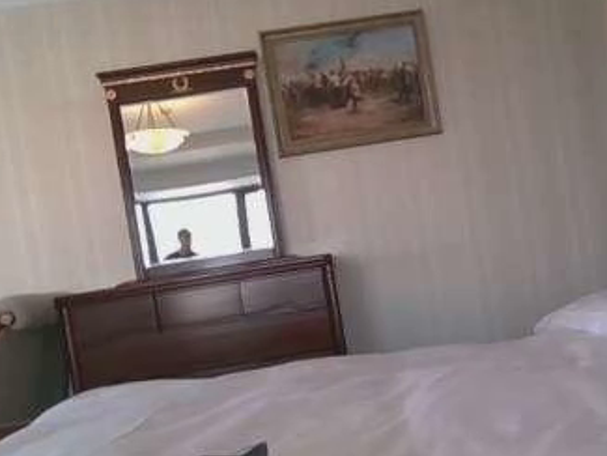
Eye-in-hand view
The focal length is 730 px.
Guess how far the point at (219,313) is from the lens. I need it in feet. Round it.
approximately 10 feet
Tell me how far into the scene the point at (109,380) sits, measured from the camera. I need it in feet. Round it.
approximately 10 feet
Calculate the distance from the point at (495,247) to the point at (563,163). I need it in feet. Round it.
approximately 2 feet
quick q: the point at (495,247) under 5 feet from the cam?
no
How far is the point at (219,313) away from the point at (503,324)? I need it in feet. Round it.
approximately 5 feet
